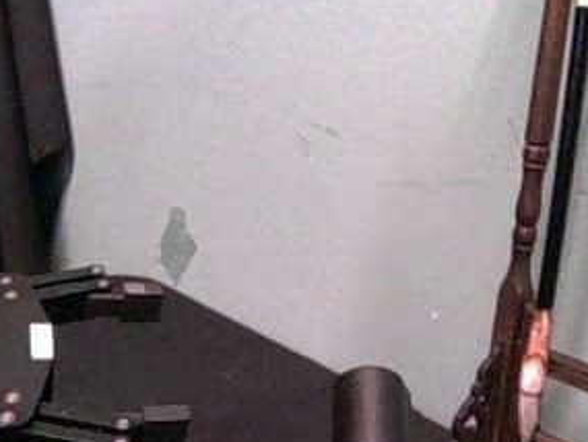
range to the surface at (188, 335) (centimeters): 69.0
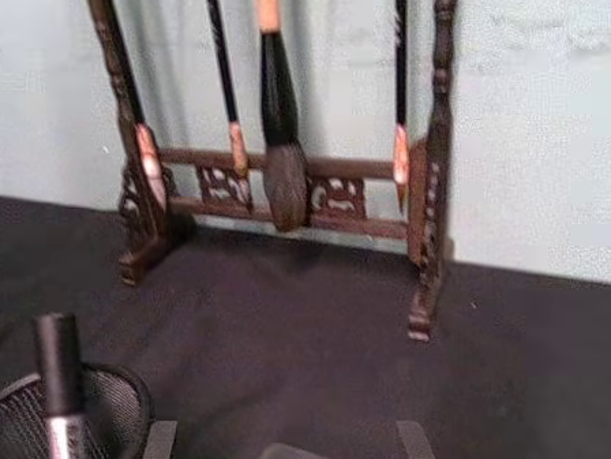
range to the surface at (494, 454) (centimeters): 28.5
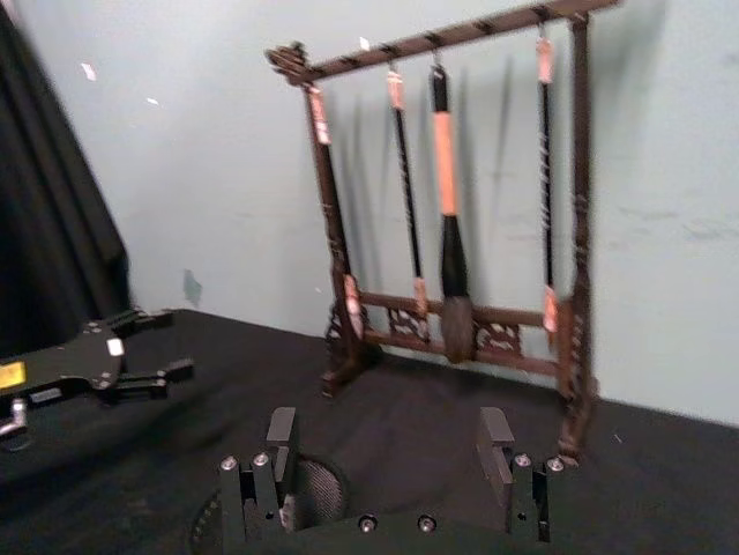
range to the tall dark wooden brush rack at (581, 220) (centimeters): 33.6
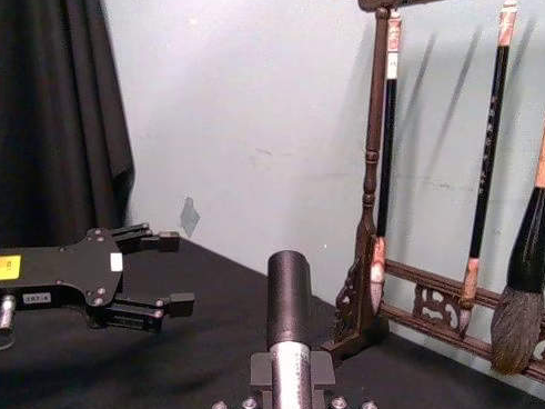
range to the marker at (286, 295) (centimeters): 16.7
